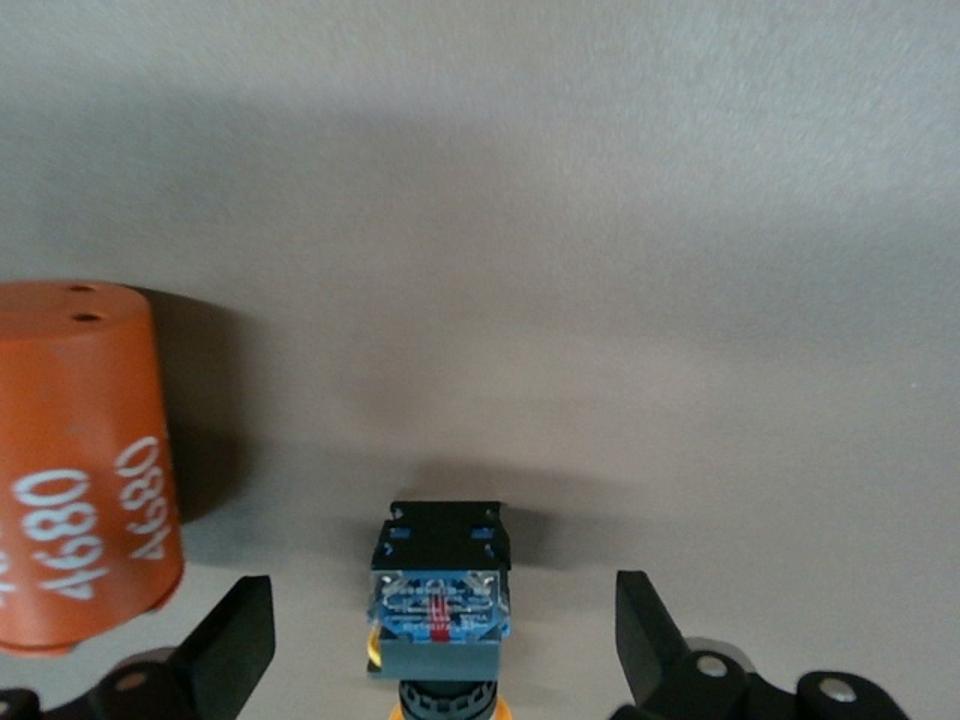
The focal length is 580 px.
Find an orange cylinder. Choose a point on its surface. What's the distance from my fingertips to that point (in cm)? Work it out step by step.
Where the fingertips would meet: at (448, 586), depth: about 16.4 cm
Orange cylinder: at (75, 480), depth: about 12.6 cm
Ahead = object depth - fingertip depth = 12.6 - 16.4 = -3.8 cm
Right of the fingertips: about -7.9 cm
Down from the fingertips: about -3.7 cm
Distance = sqrt(ahead^2 + right^2 + down^2) = sqrt((-3.8)^2 + (-7.9)^2 + (-3.7)^2) = 9.5 cm
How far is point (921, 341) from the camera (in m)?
0.145
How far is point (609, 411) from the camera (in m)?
0.155
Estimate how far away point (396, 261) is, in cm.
14.0
